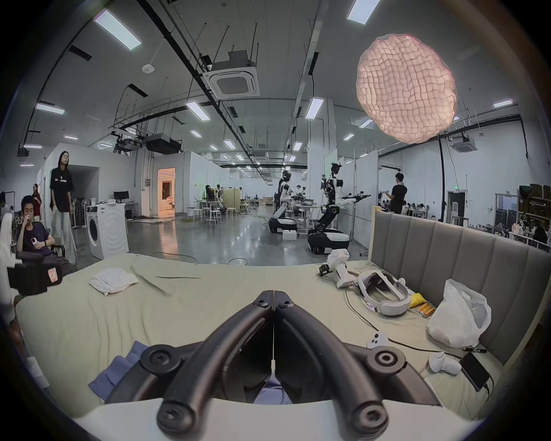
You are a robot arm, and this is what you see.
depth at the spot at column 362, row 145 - 5.97 meters
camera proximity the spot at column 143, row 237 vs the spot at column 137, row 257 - the spot at column 137, row 257
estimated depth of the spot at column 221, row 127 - 6.10 meters
